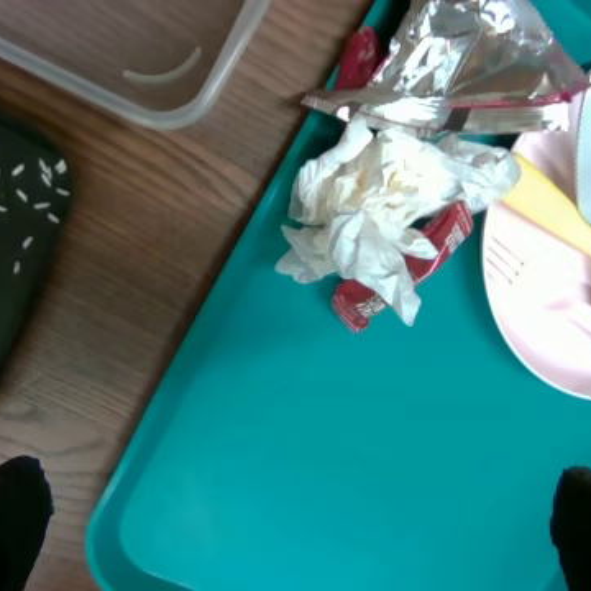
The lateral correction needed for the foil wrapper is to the right.
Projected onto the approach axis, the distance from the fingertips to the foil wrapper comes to 0.187 metres.
